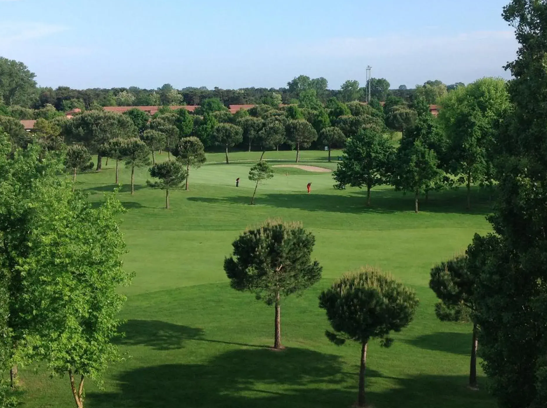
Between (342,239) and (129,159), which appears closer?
(342,239)

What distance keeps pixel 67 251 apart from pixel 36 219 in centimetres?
227

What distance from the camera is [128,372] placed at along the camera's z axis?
30305 millimetres

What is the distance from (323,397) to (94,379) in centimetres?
938

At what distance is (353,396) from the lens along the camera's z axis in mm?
27945

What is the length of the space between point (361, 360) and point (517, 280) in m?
10.3

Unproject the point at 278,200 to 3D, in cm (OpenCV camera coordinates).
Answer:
(57, -42, 7908)

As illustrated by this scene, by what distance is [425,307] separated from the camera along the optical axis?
132 ft

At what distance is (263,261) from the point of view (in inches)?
1240

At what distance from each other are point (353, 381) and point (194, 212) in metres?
42.6

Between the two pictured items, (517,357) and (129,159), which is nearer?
(517,357)

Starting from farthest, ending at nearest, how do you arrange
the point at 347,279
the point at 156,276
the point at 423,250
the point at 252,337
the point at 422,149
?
the point at 422,149 > the point at 423,250 > the point at 156,276 > the point at 252,337 > the point at 347,279

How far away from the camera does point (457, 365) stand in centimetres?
3193

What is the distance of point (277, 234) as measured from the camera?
31845 mm

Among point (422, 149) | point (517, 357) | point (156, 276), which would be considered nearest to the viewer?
point (517, 357)

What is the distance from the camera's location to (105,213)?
25880 millimetres

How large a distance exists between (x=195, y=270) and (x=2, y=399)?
2906cm

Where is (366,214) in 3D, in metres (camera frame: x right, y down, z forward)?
(9.98, 1.15, 71.54)

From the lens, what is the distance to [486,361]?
61.1 ft

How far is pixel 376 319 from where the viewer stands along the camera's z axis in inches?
1022

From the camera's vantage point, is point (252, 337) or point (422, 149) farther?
point (422, 149)

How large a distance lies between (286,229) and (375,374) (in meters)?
7.78

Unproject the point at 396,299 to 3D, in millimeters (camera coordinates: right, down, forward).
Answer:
(4773, 3704, 26149)
